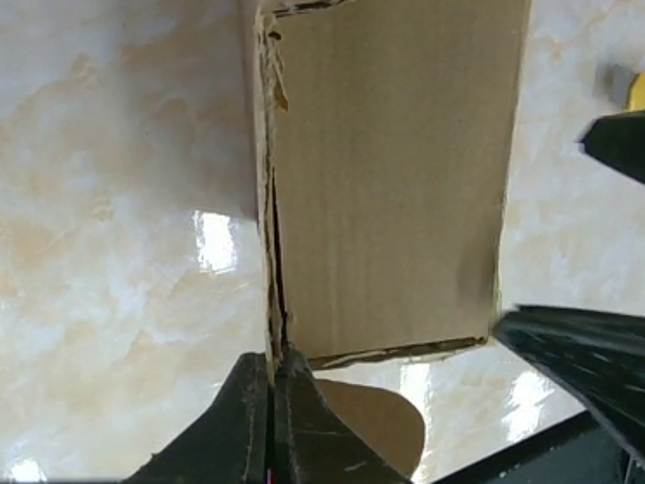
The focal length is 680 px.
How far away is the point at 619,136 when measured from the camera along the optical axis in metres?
0.209

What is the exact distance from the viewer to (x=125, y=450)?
283mm

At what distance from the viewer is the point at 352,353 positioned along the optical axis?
0.193m

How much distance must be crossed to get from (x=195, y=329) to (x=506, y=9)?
18.1 centimetres

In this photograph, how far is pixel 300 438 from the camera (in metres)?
0.093

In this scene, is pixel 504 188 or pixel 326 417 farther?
pixel 504 188

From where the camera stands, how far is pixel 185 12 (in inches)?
9.28

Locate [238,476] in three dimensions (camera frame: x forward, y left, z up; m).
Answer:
(0.078, 0.010, -0.028)

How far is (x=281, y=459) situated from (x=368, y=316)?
0.335 feet

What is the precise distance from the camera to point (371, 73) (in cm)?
15.6

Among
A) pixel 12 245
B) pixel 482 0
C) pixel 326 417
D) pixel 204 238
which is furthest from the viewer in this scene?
pixel 204 238

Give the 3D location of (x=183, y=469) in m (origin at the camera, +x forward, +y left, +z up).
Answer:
(0.080, 0.017, -0.028)

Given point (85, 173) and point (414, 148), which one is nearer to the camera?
point (414, 148)

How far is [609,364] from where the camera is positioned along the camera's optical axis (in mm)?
159

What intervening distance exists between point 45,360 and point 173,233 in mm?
70

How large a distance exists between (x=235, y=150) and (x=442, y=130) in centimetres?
11.8

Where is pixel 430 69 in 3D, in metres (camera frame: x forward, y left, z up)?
(0.158, -0.024, 0.039)

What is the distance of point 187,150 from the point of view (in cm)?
25.3

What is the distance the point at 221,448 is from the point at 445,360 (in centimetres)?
30.5

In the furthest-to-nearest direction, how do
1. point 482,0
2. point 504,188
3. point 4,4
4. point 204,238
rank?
point 204,238, point 4,4, point 504,188, point 482,0

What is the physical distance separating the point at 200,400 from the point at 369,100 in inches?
7.26

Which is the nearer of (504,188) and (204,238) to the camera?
(504,188)

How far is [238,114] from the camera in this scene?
260 millimetres
